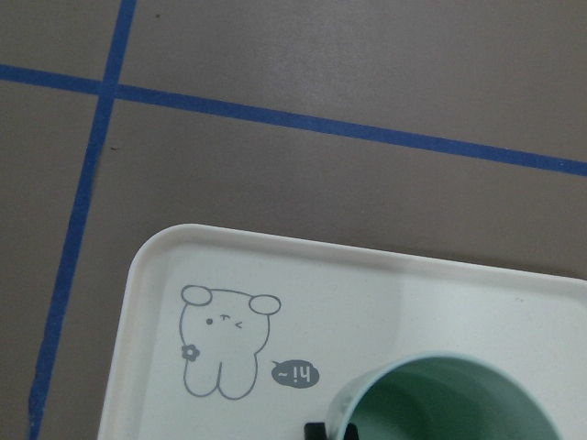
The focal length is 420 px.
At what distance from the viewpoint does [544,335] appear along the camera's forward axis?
0.264m

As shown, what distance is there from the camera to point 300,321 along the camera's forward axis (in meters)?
0.253

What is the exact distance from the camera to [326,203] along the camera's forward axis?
26.9 cm

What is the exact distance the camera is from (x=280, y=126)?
10.75 inches

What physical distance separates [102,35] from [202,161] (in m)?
0.106

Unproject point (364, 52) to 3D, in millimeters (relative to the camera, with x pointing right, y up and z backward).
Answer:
(48, 112, -286)

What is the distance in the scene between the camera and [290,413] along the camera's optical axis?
0.805ft

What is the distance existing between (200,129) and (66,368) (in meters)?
0.161

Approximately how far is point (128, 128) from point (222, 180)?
67 millimetres

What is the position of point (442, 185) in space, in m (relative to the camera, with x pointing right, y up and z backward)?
(0.097, 0.022, -0.277)

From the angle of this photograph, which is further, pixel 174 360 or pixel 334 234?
pixel 334 234

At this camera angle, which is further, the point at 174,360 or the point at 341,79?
the point at 341,79

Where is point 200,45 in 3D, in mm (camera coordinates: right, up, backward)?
(-61, 113, -277)

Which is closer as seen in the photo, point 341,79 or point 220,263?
point 220,263

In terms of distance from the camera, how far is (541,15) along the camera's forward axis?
301 mm

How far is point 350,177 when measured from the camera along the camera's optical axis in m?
0.273

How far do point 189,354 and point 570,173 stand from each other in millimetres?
274

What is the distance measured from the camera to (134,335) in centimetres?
24.2

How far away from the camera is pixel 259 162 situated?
269 millimetres

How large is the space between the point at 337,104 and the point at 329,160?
0.039 meters

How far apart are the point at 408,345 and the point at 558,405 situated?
100 millimetres
